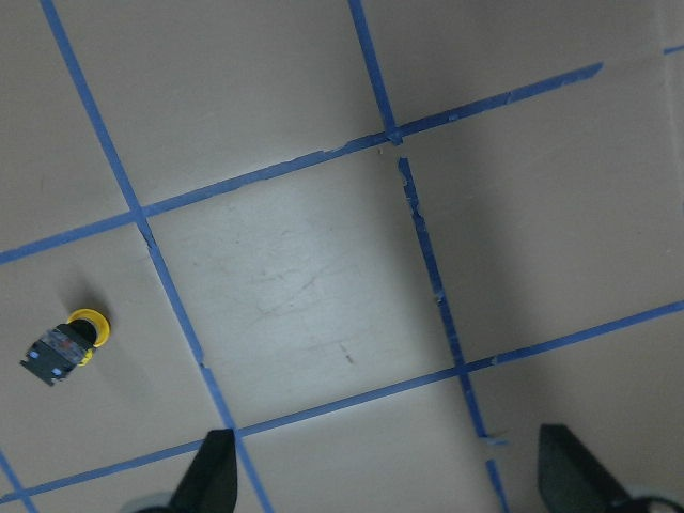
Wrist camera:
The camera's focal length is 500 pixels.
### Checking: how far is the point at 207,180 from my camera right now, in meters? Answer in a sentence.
Relative to the camera, the point at 207,180 sits at a depth of 0.439 metres.

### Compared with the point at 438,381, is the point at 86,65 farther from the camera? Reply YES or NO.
NO

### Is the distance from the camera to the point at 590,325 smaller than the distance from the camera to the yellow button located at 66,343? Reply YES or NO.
NO

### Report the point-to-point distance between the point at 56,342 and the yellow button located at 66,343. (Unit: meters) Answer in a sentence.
distance from the point at 56,342 to the yellow button located at 66,343 is roughly 0.009 metres

